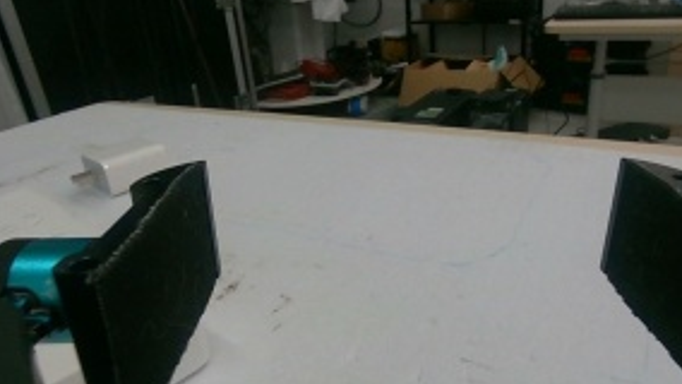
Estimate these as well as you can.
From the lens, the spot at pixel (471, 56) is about 126.6 in away.
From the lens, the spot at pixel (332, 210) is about 13.5 in away.
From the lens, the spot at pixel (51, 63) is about 68.2 in away.
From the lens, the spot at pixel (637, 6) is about 52.1 in away.
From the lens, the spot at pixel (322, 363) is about 8.3 in away.
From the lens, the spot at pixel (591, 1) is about 57.2 in away.
